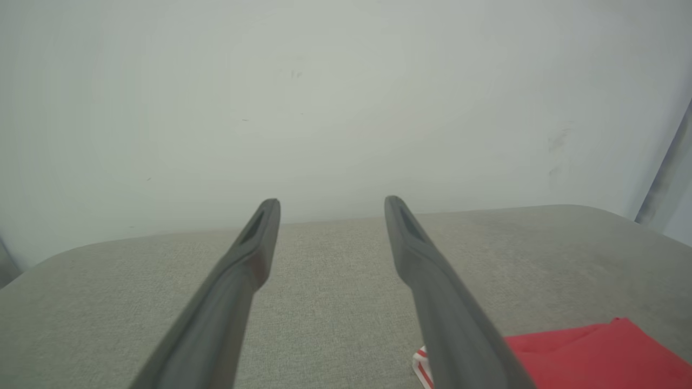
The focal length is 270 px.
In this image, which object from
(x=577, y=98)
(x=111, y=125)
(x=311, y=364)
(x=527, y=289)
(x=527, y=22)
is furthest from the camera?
(x=577, y=98)

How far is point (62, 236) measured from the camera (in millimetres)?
559

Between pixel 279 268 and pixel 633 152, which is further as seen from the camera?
pixel 633 152

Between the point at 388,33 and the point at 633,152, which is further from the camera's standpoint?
the point at 633,152

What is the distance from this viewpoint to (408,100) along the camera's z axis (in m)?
0.61

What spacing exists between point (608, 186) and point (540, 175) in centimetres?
32.0

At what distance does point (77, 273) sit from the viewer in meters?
0.34

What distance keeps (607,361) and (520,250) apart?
18.3 centimetres

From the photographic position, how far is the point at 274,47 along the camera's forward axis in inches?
20.37

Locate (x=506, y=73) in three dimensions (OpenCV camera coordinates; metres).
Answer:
(0.394, -0.271, 0.639)

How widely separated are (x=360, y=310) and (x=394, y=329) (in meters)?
0.04

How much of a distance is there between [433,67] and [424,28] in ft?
0.27

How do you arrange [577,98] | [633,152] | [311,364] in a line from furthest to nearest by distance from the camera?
[633,152]
[577,98]
[311,364]

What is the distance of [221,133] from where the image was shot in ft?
1.81

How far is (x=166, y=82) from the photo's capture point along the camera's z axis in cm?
50.0

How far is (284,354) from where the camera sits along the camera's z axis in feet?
0.77

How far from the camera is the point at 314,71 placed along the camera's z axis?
54.8 cm

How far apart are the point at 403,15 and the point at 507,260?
1.654 feet

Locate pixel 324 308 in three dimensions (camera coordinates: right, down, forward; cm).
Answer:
(-2.3, 13.5, 28.4)

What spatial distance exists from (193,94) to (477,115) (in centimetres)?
64.6

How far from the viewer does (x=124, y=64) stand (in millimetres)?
474

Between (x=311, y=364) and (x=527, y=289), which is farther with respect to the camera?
(x=527, y=289)

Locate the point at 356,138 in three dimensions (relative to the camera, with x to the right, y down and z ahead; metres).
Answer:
(0.024, -0.106, 0.617)
